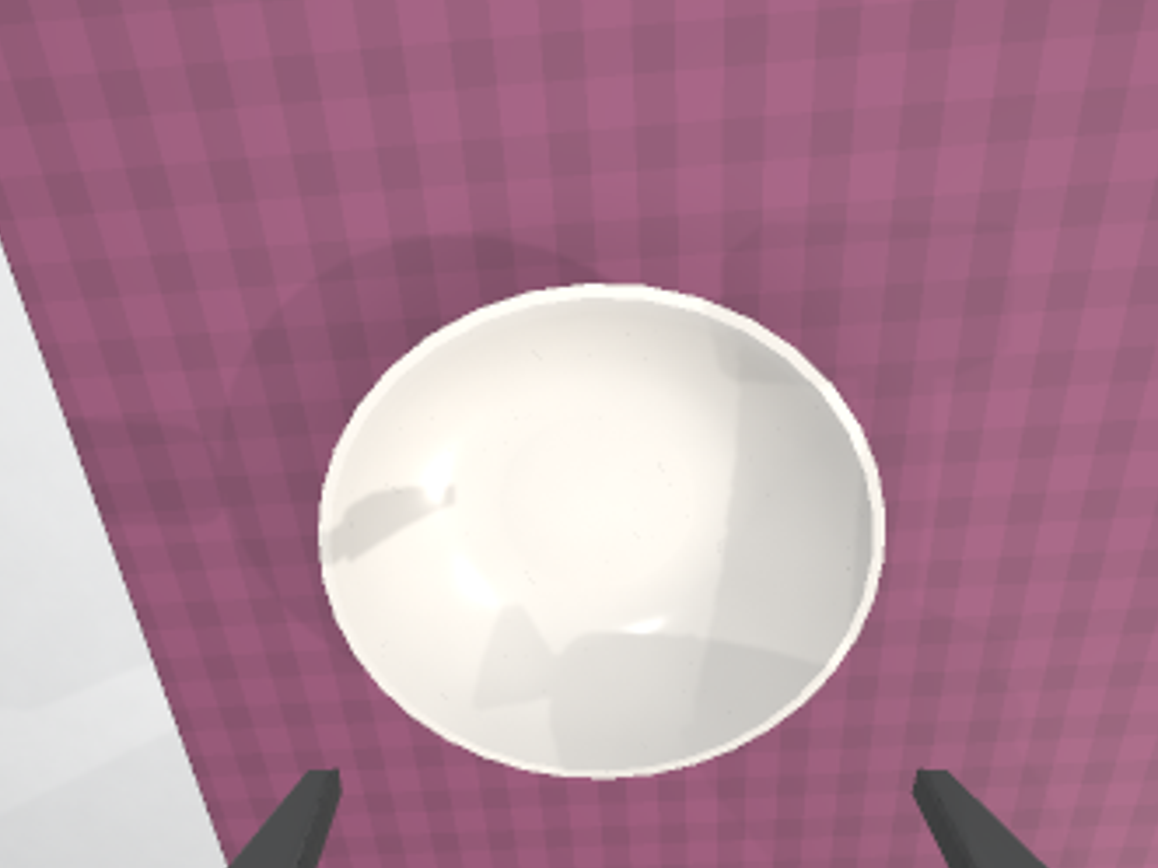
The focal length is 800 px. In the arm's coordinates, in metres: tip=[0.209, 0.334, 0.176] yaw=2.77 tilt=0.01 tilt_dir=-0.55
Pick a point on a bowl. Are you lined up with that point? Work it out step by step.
Bowl: pixel (603, 530)
Where the gripper would land: (608, 501)
Offset right in the picture ~ -0.001 m
Offset up in the picture ~ -0.010 m
Picture right, in the arm's axes = (cos(yaw), sin(yaw)) = (cos(2.77), sin(2.77)) = (-0.932, 0.363)
Picture up, in the arm's axes = (-sin(yaw), cos(yaw)) = (-0.363, -0.932)
Move = offset right * picture right + offset up * picture up = -0.001 * (-0.932, 0.363) + (-0.010) * (-0.363, -0.932) = (0.005, 0.009) m
Target = tip + move = (0.209, 0.334) + (0.005, 0.009) = (0.214, 0.343) m
Distance to move = sqrt(0.005**2 + 0.009**2) = 0.010 m
Lined up (within 0.02 m)? 0.010 < 0.02, so yes
